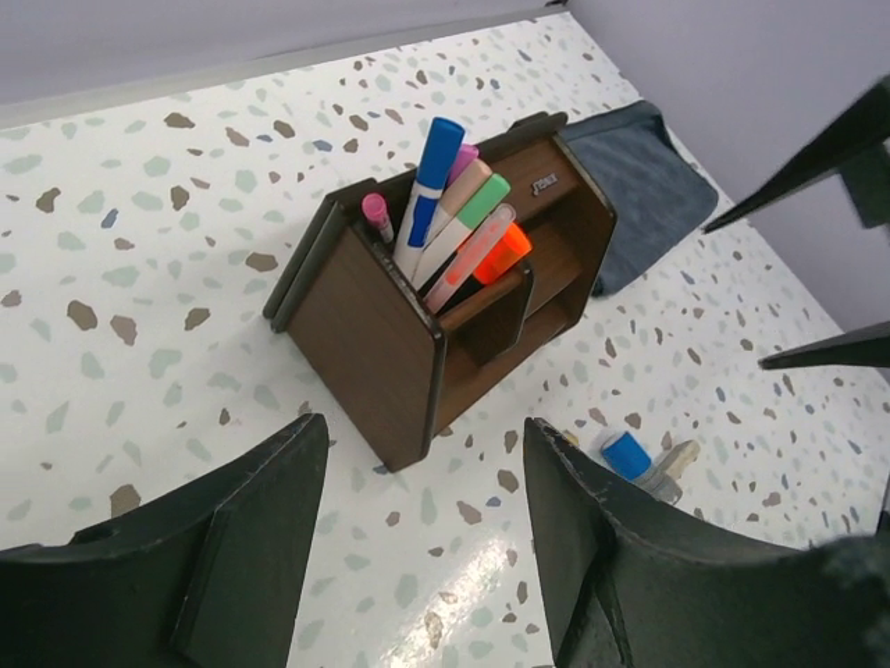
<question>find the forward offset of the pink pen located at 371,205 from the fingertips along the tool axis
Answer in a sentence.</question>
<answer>Along the tool axis, the pink pen located at 371,205 sits beyond the tool tip by 0.11 metres.</answer>
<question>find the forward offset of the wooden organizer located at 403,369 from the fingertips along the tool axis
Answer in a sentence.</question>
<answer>Along the tool axis, the wooden organizer located at 403,369 sits beyond the tool tip by 0.10 metres.</answer>
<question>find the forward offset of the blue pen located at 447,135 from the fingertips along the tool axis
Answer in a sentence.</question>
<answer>Along the tool axis, the blue pen located at 447,135 sits beyond the tool tip by 0.15 metres.</answer>
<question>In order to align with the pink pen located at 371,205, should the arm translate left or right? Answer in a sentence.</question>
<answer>For alignment with the pink pen located at 371,205, the direction of travel is left.</answer>
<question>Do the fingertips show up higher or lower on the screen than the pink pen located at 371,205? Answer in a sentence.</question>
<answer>In the picture, the fingertips appear lower than the pink pen located at 371,205.</answer>
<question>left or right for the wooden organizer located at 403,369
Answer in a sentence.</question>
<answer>For alignment with the wooden organizer located at 403,369, the direction of travel is left.</answer>
